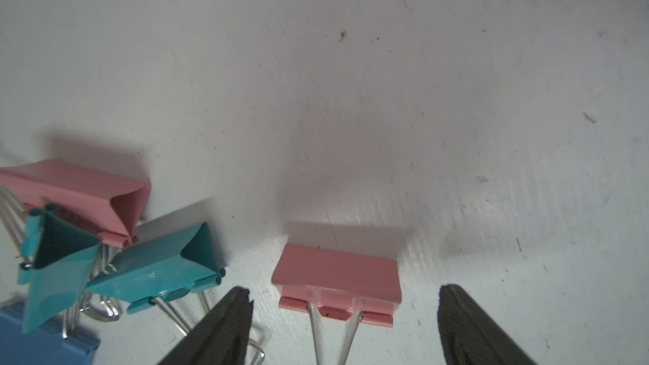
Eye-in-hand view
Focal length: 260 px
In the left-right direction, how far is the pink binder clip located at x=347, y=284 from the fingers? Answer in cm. right: 0.4
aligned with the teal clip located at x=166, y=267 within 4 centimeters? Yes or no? no
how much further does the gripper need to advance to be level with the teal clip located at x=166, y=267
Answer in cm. 1.1
